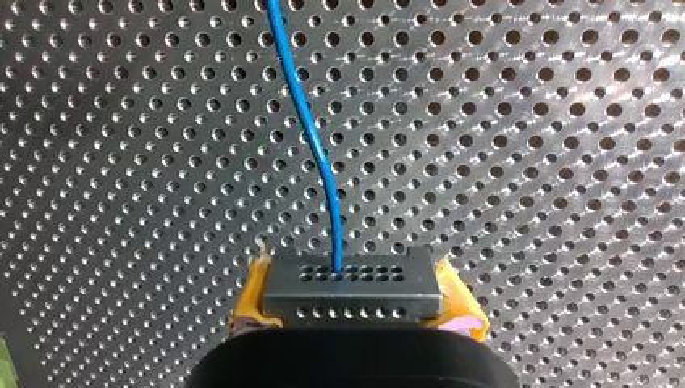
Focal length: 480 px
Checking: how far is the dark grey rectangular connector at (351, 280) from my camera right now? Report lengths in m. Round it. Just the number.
0.12

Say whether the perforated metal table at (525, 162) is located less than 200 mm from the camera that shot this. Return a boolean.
False

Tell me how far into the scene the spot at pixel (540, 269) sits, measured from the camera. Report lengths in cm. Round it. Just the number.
33

